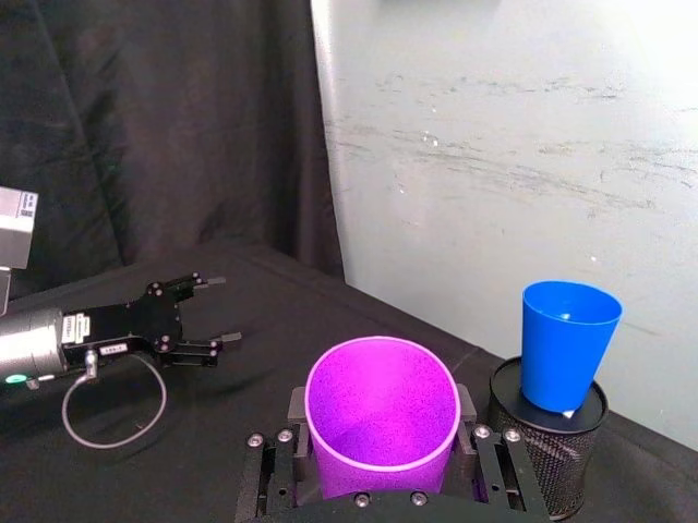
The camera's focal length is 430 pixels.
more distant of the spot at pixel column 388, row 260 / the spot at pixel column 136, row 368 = The spot at pixel column 388, row 260.
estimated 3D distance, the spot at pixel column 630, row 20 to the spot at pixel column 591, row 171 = 19.3 centimetres.
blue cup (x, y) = column 566, row 343
